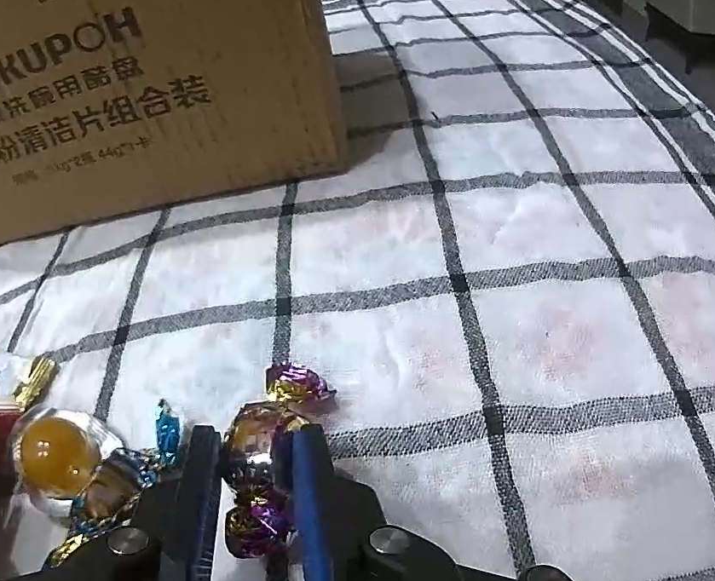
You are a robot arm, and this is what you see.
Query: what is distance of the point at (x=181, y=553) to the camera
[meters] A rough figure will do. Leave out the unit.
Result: 0.07
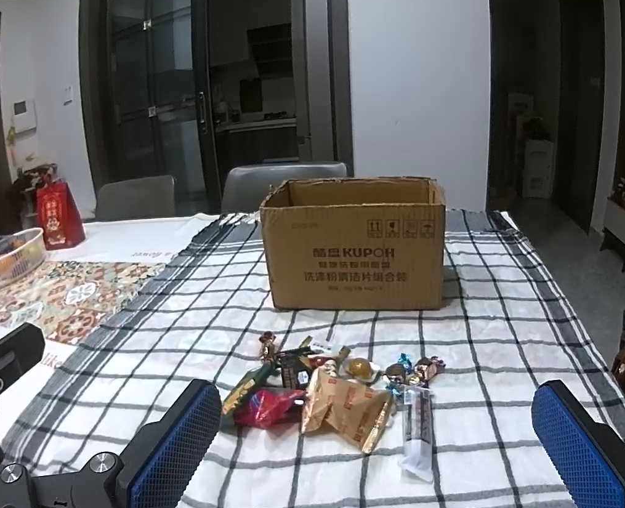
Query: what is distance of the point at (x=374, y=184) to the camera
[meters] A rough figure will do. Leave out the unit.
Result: 0.58
